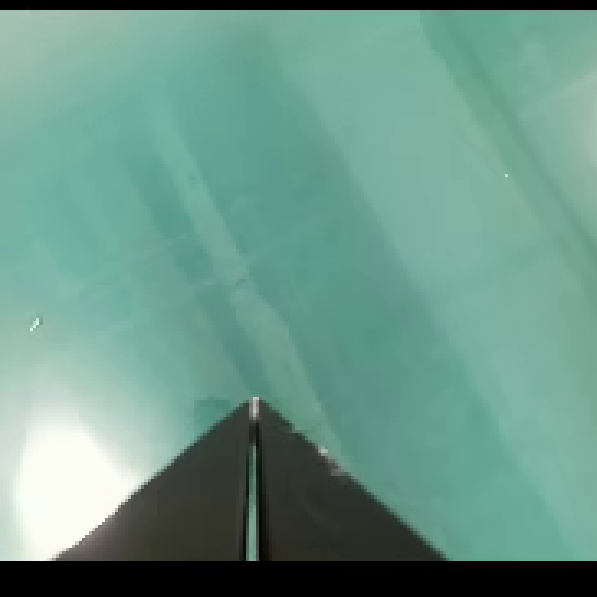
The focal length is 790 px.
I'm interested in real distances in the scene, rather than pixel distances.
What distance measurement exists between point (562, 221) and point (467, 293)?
0.239 ft

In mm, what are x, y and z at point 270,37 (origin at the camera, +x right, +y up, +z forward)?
(-17, 158, 477)

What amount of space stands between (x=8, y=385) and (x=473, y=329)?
0.262 metres

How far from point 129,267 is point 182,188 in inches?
2.17

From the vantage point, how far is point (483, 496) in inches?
17.28

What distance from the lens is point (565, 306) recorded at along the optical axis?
0.461 metres

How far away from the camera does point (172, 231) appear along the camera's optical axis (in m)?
0.449

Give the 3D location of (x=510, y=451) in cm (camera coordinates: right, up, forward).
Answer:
(11.8, -8.5, 44.5)

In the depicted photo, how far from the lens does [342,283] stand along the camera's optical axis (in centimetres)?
45.3

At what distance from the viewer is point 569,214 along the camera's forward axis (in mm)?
471

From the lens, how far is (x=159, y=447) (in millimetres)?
428

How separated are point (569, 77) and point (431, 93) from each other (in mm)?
86

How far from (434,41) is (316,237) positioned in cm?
14.6

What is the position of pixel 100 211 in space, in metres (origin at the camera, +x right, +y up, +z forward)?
(-0.114, 0.050, 0.448)

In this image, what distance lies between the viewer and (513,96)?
483mm

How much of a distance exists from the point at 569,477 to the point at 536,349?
0.239 feet

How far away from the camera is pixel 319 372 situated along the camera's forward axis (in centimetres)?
44.3

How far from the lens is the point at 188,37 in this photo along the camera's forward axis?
472 mm
